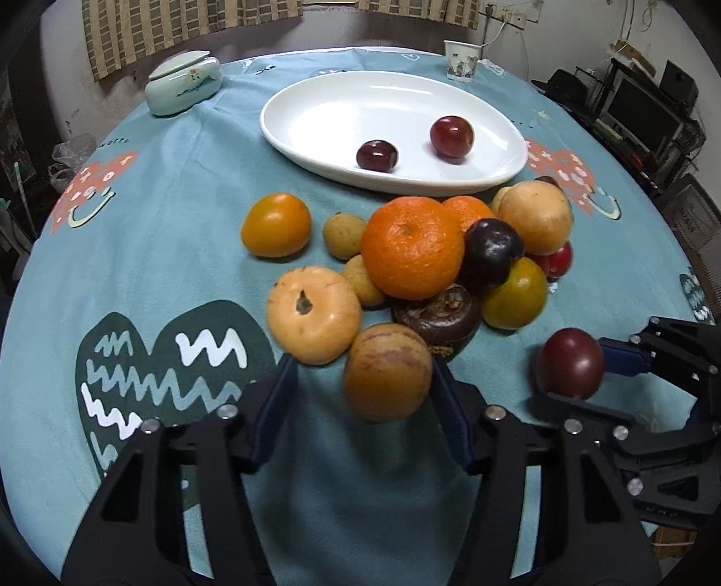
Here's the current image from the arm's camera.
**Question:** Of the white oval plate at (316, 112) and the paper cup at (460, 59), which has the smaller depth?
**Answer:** white oval plate

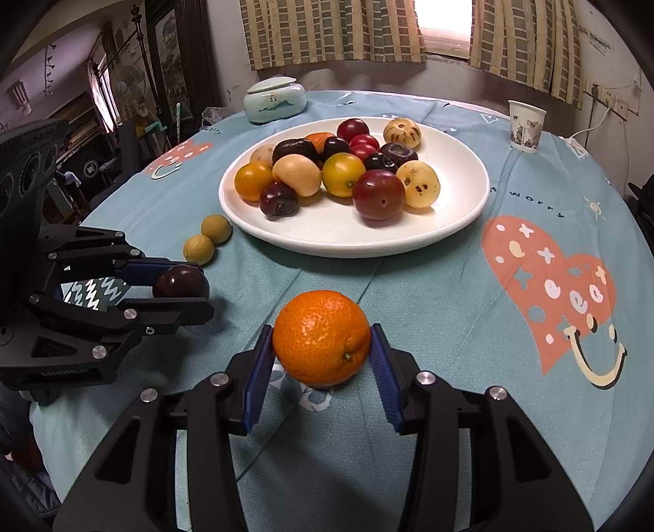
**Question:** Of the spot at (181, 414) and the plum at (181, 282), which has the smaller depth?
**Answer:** spot at (181, 414)

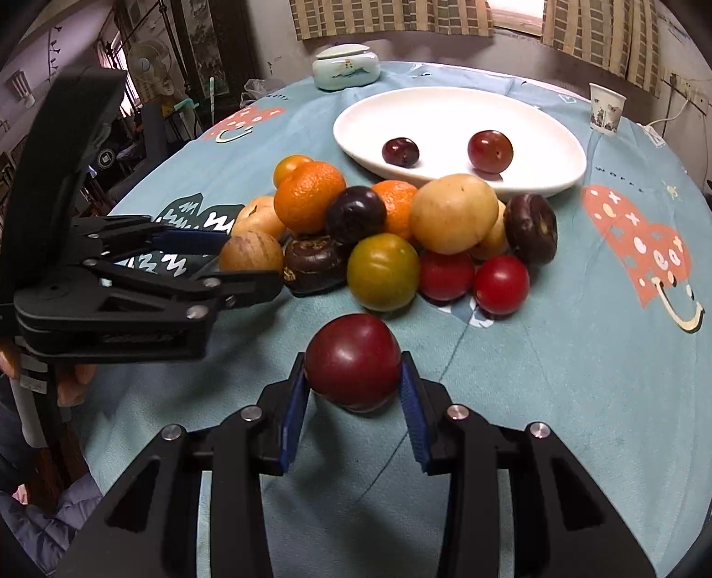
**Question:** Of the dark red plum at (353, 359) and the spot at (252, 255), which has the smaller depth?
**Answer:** dark red plum at (353, 359)

